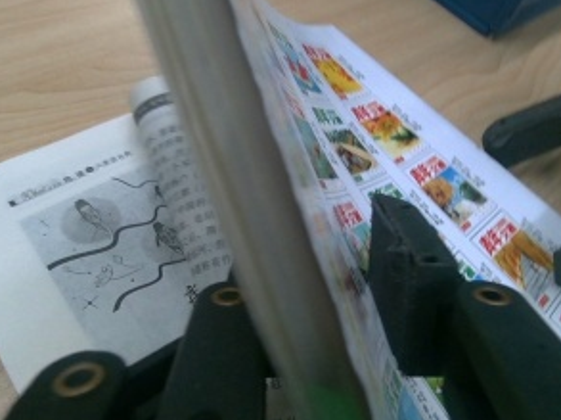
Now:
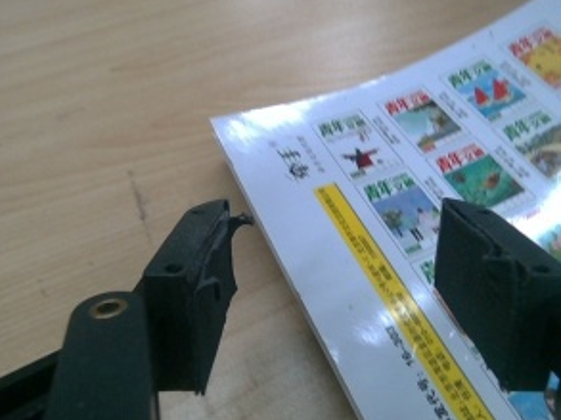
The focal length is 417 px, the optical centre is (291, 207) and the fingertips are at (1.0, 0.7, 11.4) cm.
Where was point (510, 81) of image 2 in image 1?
[308, 71]
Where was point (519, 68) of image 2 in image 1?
[313, 66]
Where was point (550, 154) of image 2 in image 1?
[348, 152]
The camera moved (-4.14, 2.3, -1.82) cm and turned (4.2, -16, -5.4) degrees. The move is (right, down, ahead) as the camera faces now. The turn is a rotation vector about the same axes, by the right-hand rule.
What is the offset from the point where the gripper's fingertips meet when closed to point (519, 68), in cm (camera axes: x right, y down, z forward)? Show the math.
Match in image 1: (313, 66)
Lens distortion: small
Corrected for the turn = (313, 66) rotated by (-4.2, 16, 5.4) degrees = (445, 101)
Shift in x = 445 - 519 = -74 px
Pixels from centre = 445 - 291 = 154 px
Depth = (focal length × move right - pixels from centre × move ahead) / shift = (417 × (-4.14) - 154 × (-1.82)) / (-74) = (-1726.38 - (-280.28)) / (-74) = -1446.1 / (-74) = 19.5 cm
Right of the camera = (x - centre x) × depth / focal length = (519 - 291) × 19.5 / 417 = 10.7 cm
Down from the camera = (y - centre y) × depth / focal length = (68 - 207) × 19.5 / 417 = -6.5 cm
From the fingertips = (right, down, depth) - fingertips = (10.7, -6.5, 19.5) - (1.0, 0.7, 11.4) = (9.7, -7.2, 8.1) cm
Between the fingers? no
